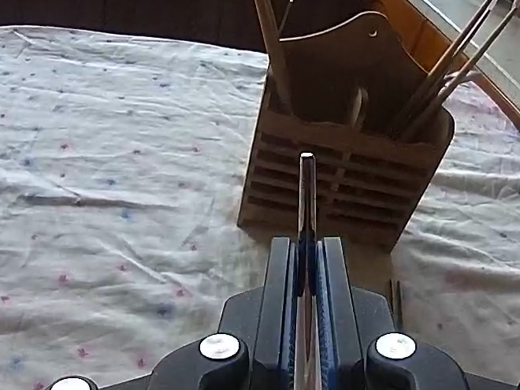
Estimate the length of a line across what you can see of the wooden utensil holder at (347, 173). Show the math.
Real size ≈ 15.3 cm
Edge pixels: (260, 108), (447, 148)
Size in pixels = sqrt((447 - 260)^2 + (148 - 108)^2) = 191 px
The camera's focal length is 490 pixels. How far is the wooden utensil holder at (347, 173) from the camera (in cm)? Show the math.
Distance = focal length * real size / size in pixels = 490 * 15.3 / 191 = 39.3 cm
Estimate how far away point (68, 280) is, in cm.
32.8
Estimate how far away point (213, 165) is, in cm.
49.1
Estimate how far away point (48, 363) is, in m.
0.267
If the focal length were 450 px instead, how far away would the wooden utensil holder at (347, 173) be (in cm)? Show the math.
Distance = focal length * real size / size in pixels = 450 * 15.3 / 191 = 36.0 cm
